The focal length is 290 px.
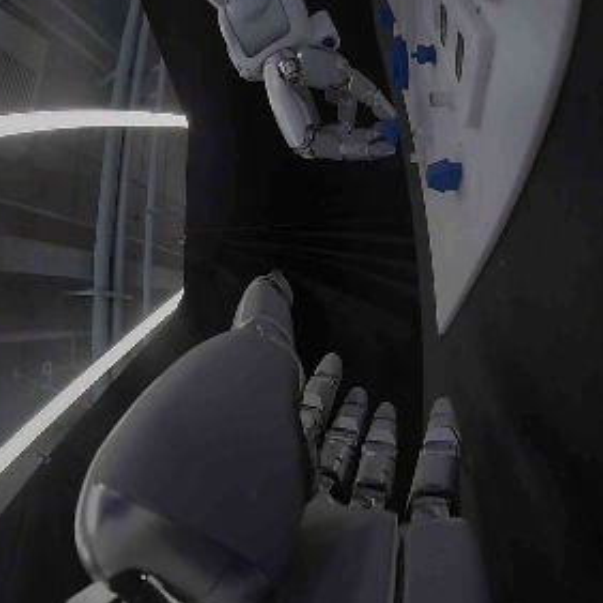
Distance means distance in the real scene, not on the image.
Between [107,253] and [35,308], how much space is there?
0.70 meters

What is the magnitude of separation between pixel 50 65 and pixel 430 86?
9.903 feet

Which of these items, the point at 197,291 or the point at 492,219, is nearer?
the point at 492,219

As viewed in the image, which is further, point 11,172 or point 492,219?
point 11,172

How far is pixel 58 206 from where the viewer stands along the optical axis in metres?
1.76

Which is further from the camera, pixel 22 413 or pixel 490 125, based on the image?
pixel 22 413

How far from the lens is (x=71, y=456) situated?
0.72m

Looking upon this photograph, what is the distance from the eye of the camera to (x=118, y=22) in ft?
7.00

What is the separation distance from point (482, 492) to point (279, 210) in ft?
4.15

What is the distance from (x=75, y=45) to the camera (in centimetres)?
177.3

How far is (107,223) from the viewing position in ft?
6.51

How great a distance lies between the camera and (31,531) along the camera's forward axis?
0.49 metres

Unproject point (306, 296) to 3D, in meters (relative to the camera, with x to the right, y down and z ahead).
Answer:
(0.020, -0.015, 1.095)

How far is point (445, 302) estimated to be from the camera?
219 mm

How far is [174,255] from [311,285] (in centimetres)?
230.0

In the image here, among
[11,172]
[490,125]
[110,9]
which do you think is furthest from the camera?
[110,9]

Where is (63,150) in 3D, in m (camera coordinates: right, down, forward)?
(-1.911, -1.038, 1.742)

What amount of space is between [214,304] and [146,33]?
2413 mm

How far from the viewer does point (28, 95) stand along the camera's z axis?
1.44 meters

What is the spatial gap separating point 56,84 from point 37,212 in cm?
101.1

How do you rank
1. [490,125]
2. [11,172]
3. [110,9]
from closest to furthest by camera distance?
[490,125]
[11,172]
[110,9]

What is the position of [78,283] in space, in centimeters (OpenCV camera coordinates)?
(-187.8, -13.6, 198.6)

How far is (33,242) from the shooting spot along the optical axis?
154.4 centimetres
